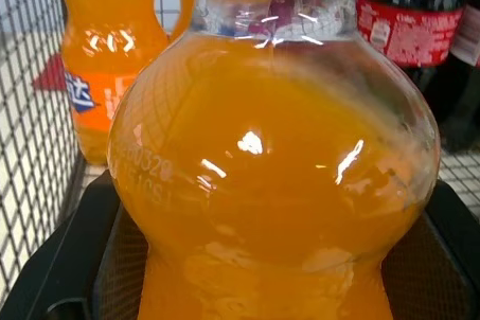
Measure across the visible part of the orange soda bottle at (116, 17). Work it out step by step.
Physical size ≈ 5.0 cm
Edges: (67, 23), (154, 14)
Size in the image = √((154 - 67)² + (23 - 14)²) = 87 px
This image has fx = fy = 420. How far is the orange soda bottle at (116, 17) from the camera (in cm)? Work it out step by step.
Distance from the camera = focal length × physical size / size in the image = 420 × 5.0 / 87 = 24.1 cm
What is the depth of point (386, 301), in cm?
8.1
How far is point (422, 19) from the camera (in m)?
0.248
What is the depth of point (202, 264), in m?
0.068
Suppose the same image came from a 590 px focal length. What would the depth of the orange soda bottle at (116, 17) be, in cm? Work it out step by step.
Distance from the camera = focal length × physical size / size in the image = 590 × 5.0 / 87 = 33.9 cm
